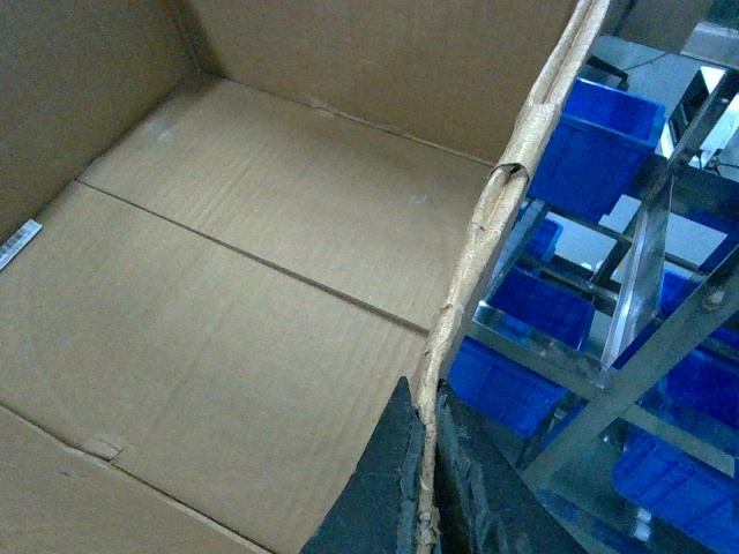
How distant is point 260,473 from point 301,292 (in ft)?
0.36

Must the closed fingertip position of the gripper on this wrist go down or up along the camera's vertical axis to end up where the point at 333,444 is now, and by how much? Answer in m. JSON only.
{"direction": "down", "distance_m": 0.065}

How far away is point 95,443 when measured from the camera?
0.845ft

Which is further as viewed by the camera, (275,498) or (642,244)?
(642,244)

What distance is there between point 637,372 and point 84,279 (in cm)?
56.5

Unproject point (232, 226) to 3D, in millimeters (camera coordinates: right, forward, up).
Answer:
(-99, 323, 42)

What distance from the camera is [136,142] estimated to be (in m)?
0.36

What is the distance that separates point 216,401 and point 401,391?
0.690ft

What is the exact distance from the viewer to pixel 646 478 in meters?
0.86

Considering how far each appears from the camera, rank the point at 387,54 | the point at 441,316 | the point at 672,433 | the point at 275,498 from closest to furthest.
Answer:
the point at 441,316 < the point at 275,498 < the point at 387,54 < the point at 672,433

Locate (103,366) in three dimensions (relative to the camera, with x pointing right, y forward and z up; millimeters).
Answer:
(-164, 280, -48)

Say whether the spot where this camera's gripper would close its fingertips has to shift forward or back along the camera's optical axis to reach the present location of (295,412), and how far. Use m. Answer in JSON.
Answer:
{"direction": "forward", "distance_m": 0.164}

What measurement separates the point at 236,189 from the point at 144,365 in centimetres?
13.7

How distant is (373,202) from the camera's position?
1.093ft

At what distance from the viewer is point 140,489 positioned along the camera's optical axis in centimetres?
24.1

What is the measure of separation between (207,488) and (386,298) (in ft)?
0.48

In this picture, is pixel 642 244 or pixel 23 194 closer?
pixel 23 194

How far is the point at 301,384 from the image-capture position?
27.3 centimetres

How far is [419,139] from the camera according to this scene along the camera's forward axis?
0.36 m

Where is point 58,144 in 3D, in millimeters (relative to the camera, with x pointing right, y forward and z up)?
(-219, 321, 99)

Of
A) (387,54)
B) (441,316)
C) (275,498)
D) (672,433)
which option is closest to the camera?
(441,316)

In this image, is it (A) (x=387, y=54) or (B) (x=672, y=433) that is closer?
(A) (x=387, y=54)

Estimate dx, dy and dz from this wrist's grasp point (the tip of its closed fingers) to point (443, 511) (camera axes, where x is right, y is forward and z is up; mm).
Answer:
(3, -21, -16)

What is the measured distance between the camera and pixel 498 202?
107 mm

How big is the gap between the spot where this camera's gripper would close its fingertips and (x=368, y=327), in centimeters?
18.8

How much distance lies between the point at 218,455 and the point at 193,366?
5.6cm

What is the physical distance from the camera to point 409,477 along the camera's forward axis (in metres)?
0.07
